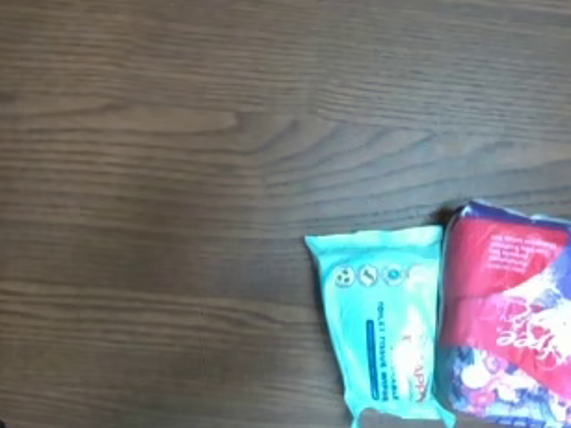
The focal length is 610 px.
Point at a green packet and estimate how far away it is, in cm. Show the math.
Position in the image: (378, 265)
Opposite edges: (373, 232), (384, 412)
Span in pixels = sqrt((384 - 373)^2 + (412 - 232)^2) = 180 px
Real span: about 11.4 cm
Depth = focal length * real span / span in pixels = 610 * 11.4 / 180 = 38.6 cm
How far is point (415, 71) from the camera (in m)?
0.407
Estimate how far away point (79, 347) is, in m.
0.397
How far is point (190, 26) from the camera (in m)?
0.403
